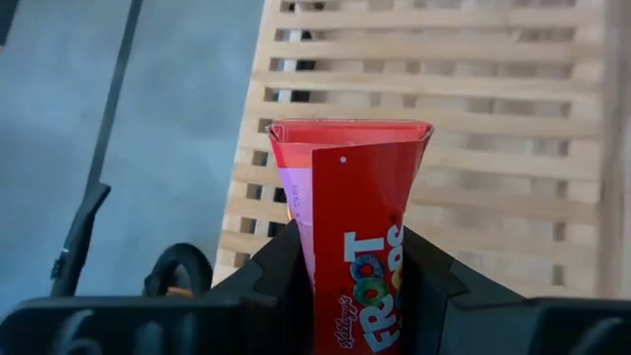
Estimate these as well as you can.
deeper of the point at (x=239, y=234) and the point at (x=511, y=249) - the point at (x=239, y=234)
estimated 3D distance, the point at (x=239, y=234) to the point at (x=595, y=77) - 266 millimeters
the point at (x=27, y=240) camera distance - 1616 millimeters
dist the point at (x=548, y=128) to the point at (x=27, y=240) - 2186 millimeters
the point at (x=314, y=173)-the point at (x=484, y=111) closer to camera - the point at (x=314, y=173)
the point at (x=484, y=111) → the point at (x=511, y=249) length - 92 millimeters
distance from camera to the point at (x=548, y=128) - 206 millimeters
